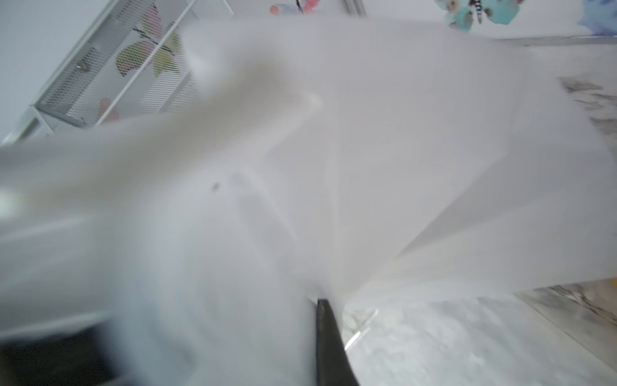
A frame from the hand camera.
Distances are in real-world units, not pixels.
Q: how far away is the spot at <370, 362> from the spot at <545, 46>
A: about 52.3 cm
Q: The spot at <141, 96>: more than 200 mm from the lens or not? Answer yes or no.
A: yes
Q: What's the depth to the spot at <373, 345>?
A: about 29.6 cm
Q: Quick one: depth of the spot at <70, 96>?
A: about 35.7 cm
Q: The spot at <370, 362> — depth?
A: about 28.9 cm
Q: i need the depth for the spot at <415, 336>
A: about 27.5 cm
